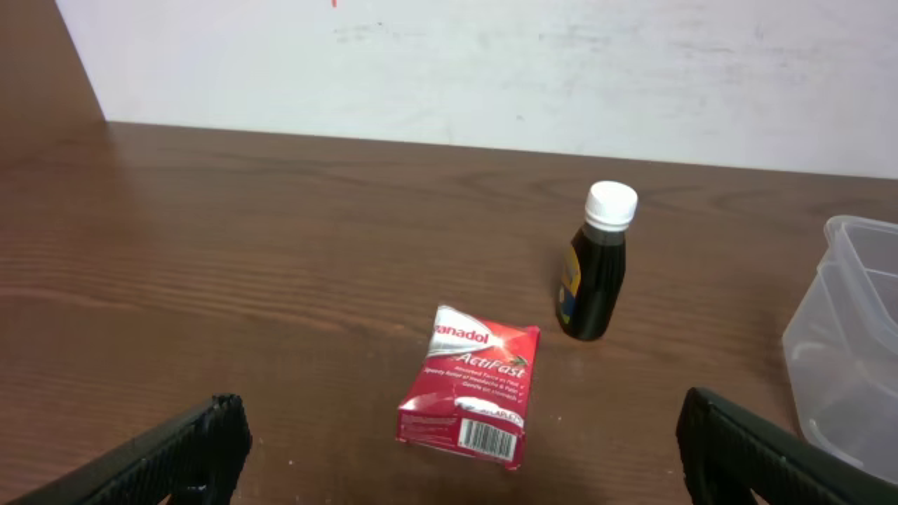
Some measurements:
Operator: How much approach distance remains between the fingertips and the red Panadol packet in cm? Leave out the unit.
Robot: 11.0
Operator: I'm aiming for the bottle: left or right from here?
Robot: right
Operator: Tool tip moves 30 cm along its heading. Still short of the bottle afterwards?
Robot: No.
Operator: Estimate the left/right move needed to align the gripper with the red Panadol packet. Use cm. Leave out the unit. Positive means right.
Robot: 0.7
